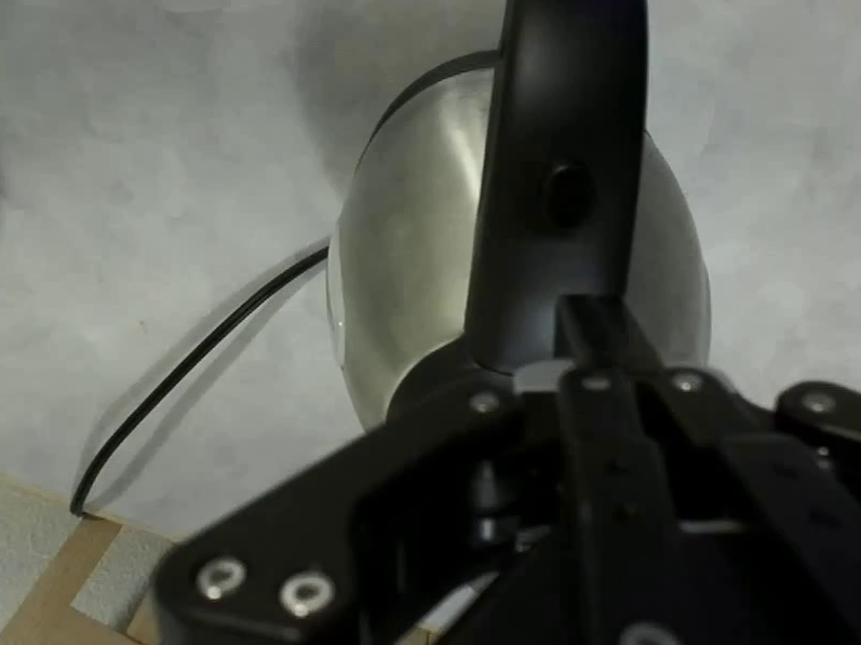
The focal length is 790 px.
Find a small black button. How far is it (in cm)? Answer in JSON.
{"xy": [570, 195], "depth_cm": 20.2}
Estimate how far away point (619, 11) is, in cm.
20.3
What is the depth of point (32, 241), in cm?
46.5
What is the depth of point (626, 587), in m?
0.075
